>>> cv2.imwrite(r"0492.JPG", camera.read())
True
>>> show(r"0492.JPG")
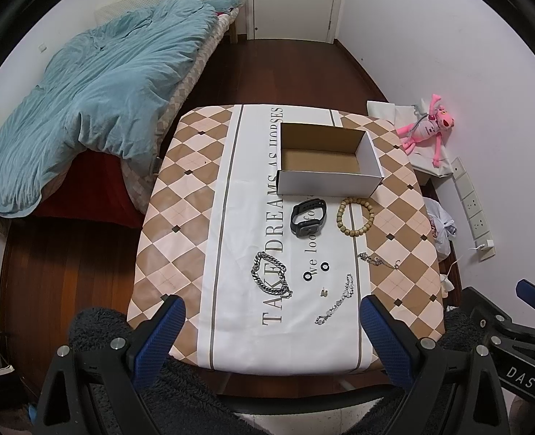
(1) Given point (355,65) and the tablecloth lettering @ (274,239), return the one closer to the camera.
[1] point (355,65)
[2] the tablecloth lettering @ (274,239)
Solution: [2]
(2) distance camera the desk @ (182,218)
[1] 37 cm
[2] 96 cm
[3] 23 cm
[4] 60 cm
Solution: [1]
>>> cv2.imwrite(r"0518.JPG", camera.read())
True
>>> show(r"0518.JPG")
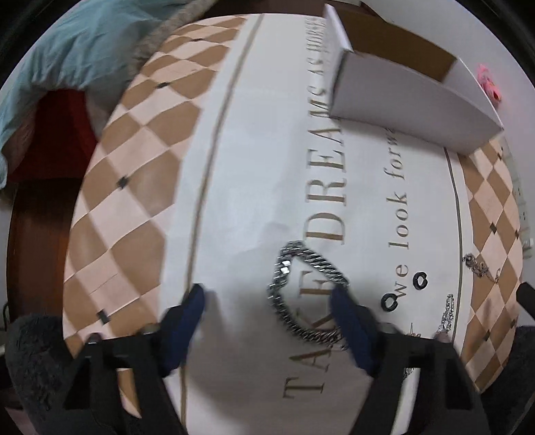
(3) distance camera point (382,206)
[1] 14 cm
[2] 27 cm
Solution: [1]
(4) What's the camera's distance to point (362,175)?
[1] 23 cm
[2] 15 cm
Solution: [2]
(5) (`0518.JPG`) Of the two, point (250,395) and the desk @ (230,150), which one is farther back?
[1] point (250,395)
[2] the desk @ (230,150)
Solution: [2]
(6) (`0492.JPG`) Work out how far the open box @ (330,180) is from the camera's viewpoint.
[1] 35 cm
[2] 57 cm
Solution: [1]
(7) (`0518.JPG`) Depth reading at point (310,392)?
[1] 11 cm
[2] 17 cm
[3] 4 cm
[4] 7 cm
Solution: [1]
